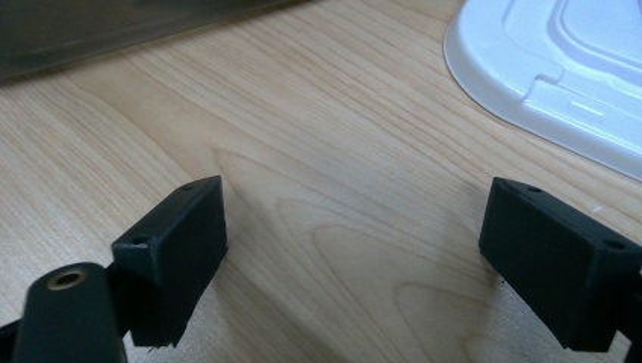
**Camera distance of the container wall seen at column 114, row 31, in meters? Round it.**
Approximately 0.14 meters.

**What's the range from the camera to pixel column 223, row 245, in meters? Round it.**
Roughly 0.10 meters.

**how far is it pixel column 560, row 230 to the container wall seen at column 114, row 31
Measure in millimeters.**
I'd say 174 millimeters.

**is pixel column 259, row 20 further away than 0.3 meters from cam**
no

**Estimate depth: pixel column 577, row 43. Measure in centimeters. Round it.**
13 centimeters from the camera.

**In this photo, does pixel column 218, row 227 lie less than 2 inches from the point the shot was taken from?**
no

